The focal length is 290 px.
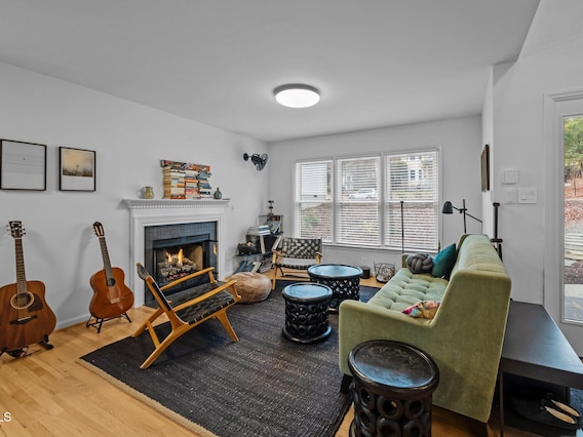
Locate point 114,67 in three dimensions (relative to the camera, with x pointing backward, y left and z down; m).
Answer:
(-2.70, 1.61, -1.38)

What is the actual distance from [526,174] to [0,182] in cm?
457

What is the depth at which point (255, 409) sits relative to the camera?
178cm

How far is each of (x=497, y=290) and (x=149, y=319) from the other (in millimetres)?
2568

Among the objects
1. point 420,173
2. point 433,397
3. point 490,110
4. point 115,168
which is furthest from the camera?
point 420,173

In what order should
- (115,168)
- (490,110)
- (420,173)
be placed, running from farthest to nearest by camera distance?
(420,173), (115,168), (490,110)

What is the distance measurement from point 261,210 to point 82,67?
348 centimetres

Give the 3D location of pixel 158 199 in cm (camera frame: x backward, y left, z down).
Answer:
(-380, 171, -25)

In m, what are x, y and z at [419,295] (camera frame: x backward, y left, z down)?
(-2.37, -1.09, 0.65)

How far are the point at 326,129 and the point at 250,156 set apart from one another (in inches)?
58.5

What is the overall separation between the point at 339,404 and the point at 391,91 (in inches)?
120

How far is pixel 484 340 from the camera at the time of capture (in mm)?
1411

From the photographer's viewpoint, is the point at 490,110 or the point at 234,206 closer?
the point at 490,110

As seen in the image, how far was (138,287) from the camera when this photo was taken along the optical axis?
364 cm

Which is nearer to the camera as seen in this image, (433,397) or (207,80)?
(433,397)

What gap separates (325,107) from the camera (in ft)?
12.0

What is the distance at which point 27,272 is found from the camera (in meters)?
2.79

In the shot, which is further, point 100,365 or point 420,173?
point 420,173

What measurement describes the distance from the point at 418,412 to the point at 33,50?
3696 mm

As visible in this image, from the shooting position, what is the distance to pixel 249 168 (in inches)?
211

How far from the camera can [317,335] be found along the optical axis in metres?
2.62

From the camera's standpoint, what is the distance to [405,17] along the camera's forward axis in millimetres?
1898

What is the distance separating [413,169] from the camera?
4481mm
